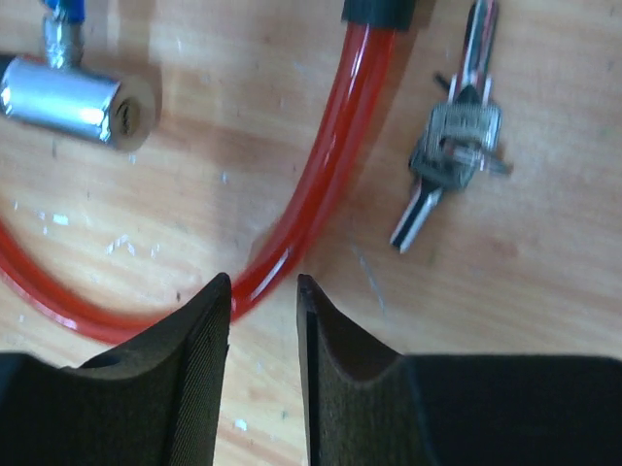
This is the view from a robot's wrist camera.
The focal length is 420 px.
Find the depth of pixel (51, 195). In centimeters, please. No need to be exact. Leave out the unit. 18
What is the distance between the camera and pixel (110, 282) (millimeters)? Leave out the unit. 185
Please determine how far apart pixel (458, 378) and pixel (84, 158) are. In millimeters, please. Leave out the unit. 170
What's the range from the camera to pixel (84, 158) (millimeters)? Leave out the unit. 162
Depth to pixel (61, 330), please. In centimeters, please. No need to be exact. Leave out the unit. 21
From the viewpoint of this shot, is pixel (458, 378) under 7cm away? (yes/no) yes
